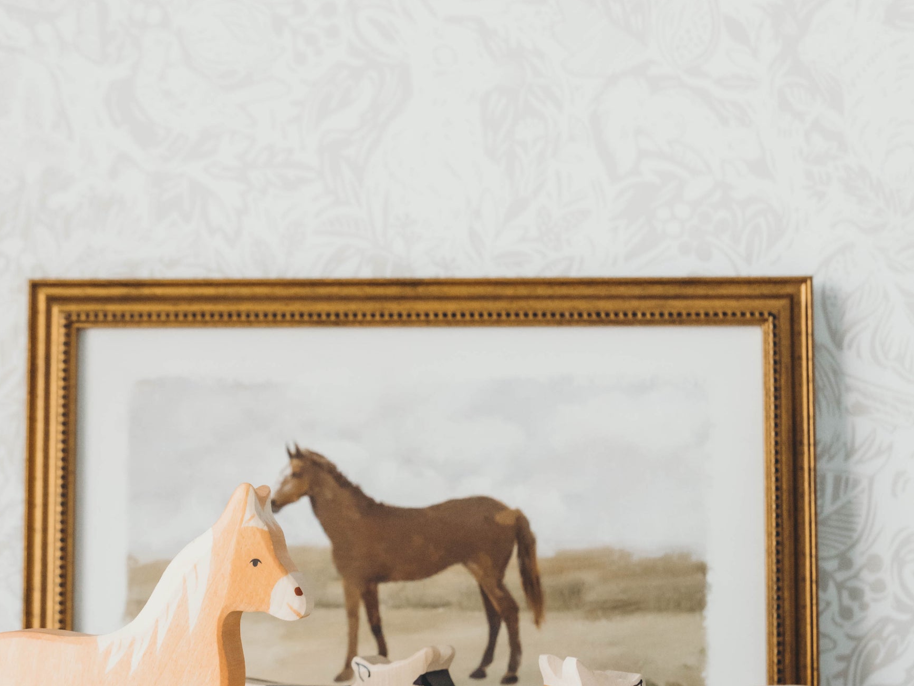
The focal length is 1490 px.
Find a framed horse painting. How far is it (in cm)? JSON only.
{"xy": [436, 492], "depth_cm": 68.8}
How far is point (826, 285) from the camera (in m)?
0.70
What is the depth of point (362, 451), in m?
0.69
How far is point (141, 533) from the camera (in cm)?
68.9
